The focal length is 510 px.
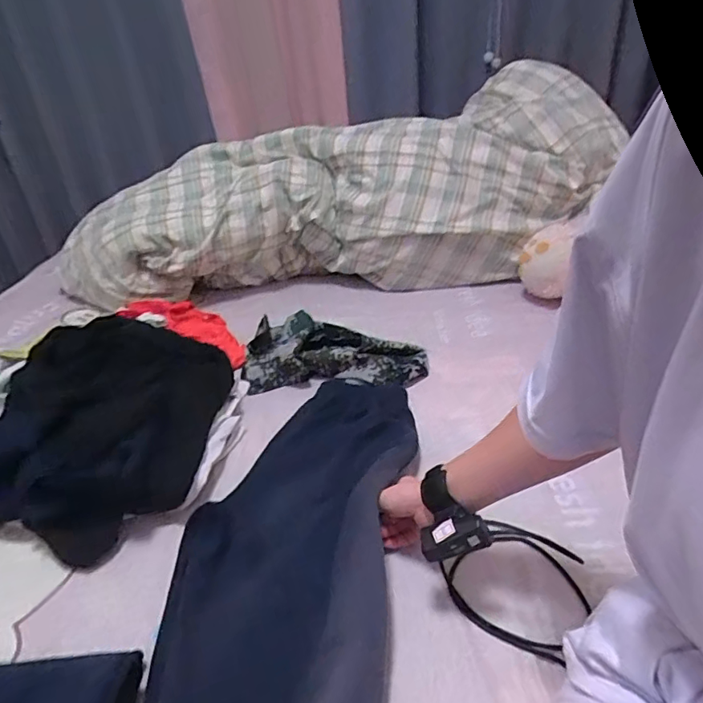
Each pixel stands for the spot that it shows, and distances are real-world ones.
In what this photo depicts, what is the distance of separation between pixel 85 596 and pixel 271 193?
929 mm

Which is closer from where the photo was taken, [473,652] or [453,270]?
[473,652]

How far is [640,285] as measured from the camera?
0.927 feet

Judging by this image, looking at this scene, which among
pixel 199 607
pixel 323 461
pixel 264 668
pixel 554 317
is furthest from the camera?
pixel 554 317

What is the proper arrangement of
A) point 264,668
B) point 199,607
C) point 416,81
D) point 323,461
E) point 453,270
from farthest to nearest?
point 416,81
point 453,270
point 323,461
point 199,607
point 264,668

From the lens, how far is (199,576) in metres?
0.614

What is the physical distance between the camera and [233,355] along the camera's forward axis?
3.477 ft

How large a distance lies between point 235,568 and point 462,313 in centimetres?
76.0

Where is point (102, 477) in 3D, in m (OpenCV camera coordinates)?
(-0.319, 0.162, 0.654)

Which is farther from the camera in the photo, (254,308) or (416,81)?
(416,81)

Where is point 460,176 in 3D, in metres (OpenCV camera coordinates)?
(0.253, -0.405, 1.189)

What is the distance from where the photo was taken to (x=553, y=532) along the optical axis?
0.658 m

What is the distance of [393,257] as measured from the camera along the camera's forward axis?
1225mm

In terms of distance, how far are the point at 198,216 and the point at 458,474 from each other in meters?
0.947

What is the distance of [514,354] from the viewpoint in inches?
39.16

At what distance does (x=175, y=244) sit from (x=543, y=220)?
2.882 feet

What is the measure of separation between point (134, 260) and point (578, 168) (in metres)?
1.064

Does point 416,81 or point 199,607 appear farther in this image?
point 416,81

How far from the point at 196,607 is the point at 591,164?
1.200m

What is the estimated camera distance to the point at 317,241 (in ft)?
4.199

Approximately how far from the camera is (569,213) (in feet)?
4.054

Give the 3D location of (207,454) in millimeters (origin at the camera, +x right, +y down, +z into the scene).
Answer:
(-216, 154, 766)

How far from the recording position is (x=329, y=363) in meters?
0.963
